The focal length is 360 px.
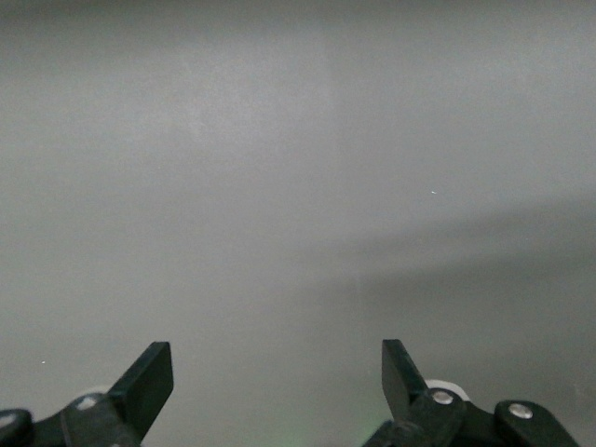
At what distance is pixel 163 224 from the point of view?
58.0 cm

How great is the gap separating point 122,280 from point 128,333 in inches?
3.77

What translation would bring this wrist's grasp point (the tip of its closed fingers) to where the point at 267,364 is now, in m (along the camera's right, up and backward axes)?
(-0.047, -0.175, -0.460)

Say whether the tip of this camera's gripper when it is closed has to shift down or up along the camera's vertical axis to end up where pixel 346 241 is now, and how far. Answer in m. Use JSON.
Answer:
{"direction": "up", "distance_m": 0.039}

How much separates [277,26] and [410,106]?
0.749 feet

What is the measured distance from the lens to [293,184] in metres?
0.57

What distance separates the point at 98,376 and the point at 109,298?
15.1cm

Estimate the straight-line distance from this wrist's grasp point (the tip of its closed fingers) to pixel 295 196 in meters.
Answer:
0.42

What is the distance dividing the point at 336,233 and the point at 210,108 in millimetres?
273

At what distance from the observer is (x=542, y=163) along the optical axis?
55.7cm

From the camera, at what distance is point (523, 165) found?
55.7cm

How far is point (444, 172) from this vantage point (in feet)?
1.84

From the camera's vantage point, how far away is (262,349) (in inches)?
24.39

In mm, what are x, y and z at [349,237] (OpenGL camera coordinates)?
(78, -15, -581)

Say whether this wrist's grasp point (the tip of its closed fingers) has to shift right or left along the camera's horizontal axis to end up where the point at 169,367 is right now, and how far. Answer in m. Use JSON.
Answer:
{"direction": "left", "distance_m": 0.045}

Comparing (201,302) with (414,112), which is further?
(201,302)

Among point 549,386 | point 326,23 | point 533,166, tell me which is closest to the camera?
point 326,23

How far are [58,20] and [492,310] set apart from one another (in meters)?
0.81

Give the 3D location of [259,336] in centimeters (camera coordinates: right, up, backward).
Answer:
(-7.1, -18.6, -61.5)

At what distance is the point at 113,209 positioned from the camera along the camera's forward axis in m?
0.58

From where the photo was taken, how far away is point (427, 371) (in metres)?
0.62

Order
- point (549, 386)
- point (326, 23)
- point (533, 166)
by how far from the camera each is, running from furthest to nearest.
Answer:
point (549, 386) → point (533, 166) → point (326, 23)

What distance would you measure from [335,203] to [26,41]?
1.703 ft

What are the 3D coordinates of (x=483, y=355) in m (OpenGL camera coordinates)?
(0.315, -0.220, -0.617)

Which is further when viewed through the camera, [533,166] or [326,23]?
[533,166]

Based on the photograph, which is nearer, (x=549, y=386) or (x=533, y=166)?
(x=533, y=166)

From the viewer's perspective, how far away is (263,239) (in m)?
0.58
